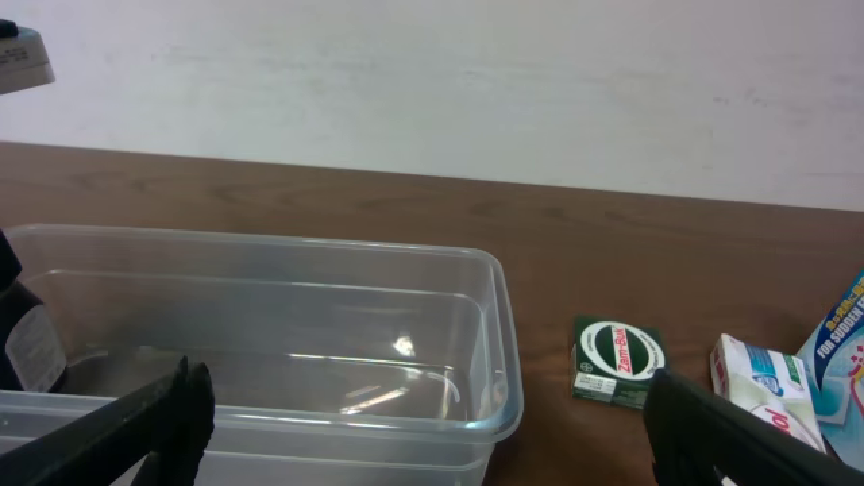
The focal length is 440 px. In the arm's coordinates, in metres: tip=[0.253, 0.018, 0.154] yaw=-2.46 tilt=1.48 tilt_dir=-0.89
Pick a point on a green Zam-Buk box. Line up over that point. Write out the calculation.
Green Zam-Buk box: pixel (618, 353)
Spot straight below the gripper: below the picture
Error right in the picture ≈ 0.129 m
Error up in the picture ≈ 0.159 m
Picture right, in the arm's axes = (cos(yaw), sin(yaw)) = (cos(-2.46), sin(-2.46)) = (-0.777, -0.630)
Picture up, in the arm's axes = (-sin(yaw), cos(yaw)) = (0.630, -0.777)
Move = error right × picture right + error up × picture up = 0.129 × (-0.777, -0.630) + 0.159 × (0.630, -0.777) = (0.000, -0.205) m
Target = tip + move = (0.253, 0.018) + (0.000, -0.205) = (0.253, -0.187) m
Distance to move = √(0.000² + (-0.205)²) = 0.205 m
Lined up already (within 0.02 m)? 0.205 ≥ 0.02, so no
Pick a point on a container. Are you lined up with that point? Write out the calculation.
Container: pixel (348, 335)
Spot straight below the gripper: below the picture
Error right in the picture ≈ -0.059 m
Error up in the picture ≈ 0.169 m
Picture right, in the arm's axes = (cos(yaw), sin(yaw)) = (cos(-2.46), sin(-2.46)) = (-0.777, -0.630)
Picture up, in the arm's axes = (-sin(yaw), cos(yaw)) = (0.630, -0.777)
Move = error right × picture right + error up × picture up = -0.059 × (-0.777, -0.630) + 0.169 × (0.630, -0.777) = (0.152, -0.094) m
Target = tip + move = (0.253, 0.018) + (0.152, -0.094) = (0.405, -0.076) m
Distance to move = √(0.152² + (-0.094)²) = 0.179 m
Lined up (within 0.02 m)? 0.179 ≥ 0.02, so no
